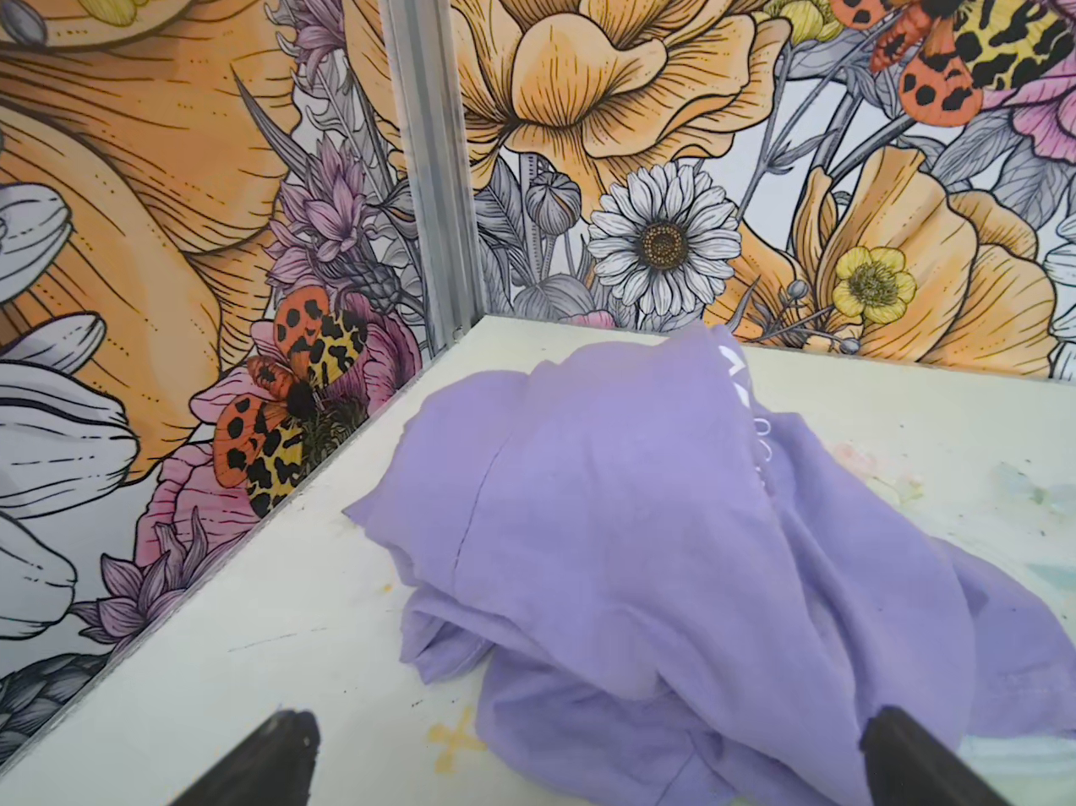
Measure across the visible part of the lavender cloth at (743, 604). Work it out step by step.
Physical size ≈ 14.7 cm
Opposite edges: (581, 795), (853, 477)
Size in the image = √((853 - 581)² + (795 - 477)²) = 418 px
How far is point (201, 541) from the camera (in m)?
0.337
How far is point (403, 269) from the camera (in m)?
0.486
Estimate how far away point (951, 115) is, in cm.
37.8
